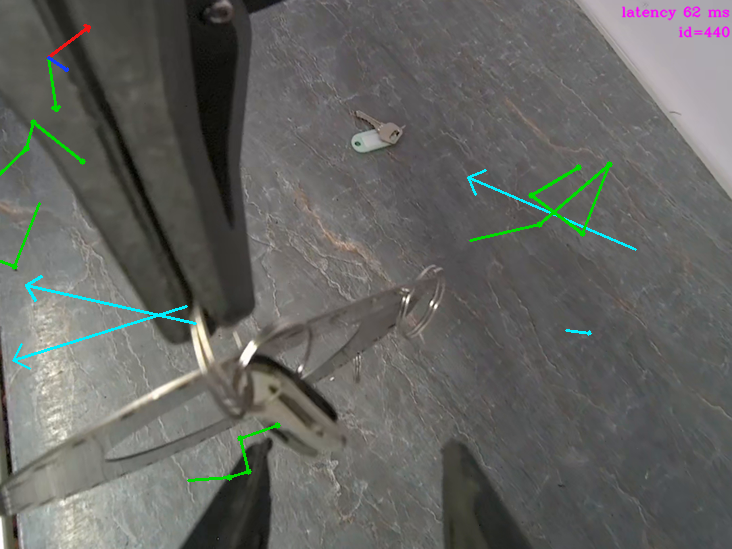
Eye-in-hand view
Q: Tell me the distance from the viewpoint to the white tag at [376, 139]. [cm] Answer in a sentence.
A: From where the picture was taken, the white tag at [376, 139] is about 45.2cm away.
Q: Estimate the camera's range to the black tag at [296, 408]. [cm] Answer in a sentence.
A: The camera is separated from the black tag at [296, 408] by 9.0cm.
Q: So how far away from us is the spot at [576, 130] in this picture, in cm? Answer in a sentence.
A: The spot at [576, 130] is at a depth of 50.7cm.
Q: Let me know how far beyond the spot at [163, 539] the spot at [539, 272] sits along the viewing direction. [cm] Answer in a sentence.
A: The offset in depth of the spot at [539, 272] relative to the spot at [163, 539] is 11.9cm.
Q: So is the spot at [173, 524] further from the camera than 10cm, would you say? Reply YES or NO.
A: YES
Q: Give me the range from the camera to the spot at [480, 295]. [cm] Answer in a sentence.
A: The estimated depth of the spot at [480, 295] from the camera is 41.6cm.
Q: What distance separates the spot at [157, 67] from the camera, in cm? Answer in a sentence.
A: From the viewpoint of this photo, the spot at [157, 67] is 6.5cm away.
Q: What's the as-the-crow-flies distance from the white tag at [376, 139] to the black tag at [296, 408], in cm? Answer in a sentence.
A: The black tag at [296, 408] lies at a distance from the white tag at [376, 139] of about 39.4cm.
